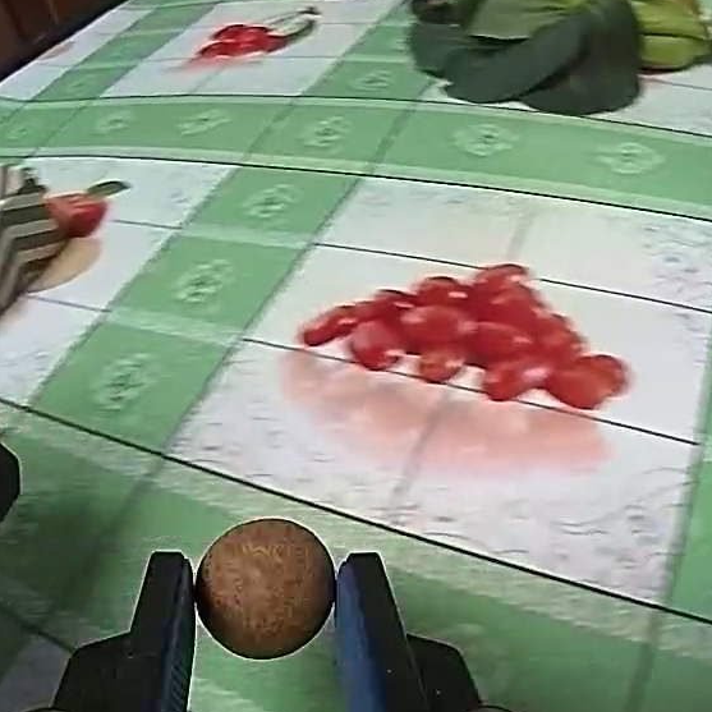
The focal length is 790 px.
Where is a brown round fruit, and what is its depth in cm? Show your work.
Pixel: (267, 577)
Edge pixels: (264, 519), (264, 657)
Apparent size = 657 − 519 = 138 px
True size ≈ 2.2 cm
Distance = focal length × true size ÷ apparent size = 790 × 2.2 ÷ 138 = 12.6 cm
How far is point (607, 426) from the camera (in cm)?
18.7
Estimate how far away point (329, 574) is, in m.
0.123
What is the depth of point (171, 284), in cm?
27.7
